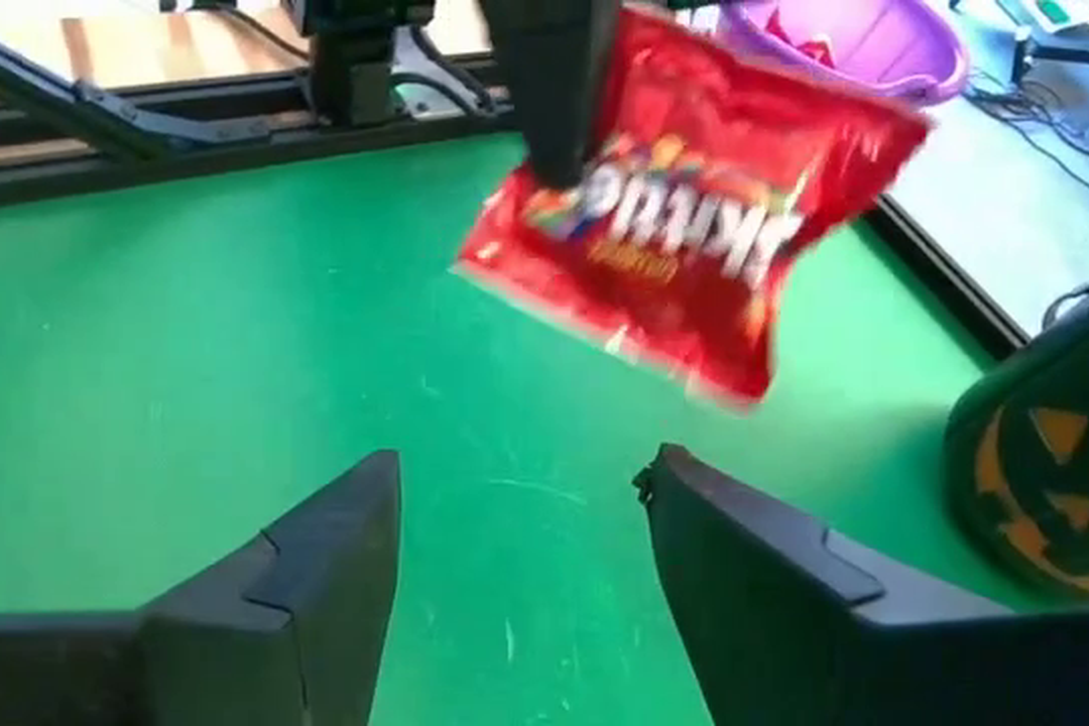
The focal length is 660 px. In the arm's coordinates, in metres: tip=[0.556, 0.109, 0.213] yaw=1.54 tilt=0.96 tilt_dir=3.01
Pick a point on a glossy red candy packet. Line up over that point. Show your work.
Glossy red candy packet: at (751, 154)
Where the gripper would land: (425, 676)
Offset right in the picture ~ 0.047 m
Offset up in the picture ~ 0.068 m
Picture right, in the arm's axes = (cos(yaw), sin(yaw)) = (cos(1.54), sin(1.54)) = (0.031, 1.000)
Picture up, in the arm's axes = (-sin(yaw), cos(yaw)) = (-1.000, 0.031)
Move = offset right * picture right + offset up * picture up = 0.047 * (0.031, 1.000) + 0.068 * (-1.000, 0.031) = (-0.067, 0.049) m
Target = tip + move = (0.556, 0.109) + (-0.067, 0.049) = (0.489, 0.158) m
Distance to move = sqrt((-0.067)**2 + 0.049**2) = 0.083 m
Lined up already (within 0.02 m)? 0.083 >= 0.02, so no
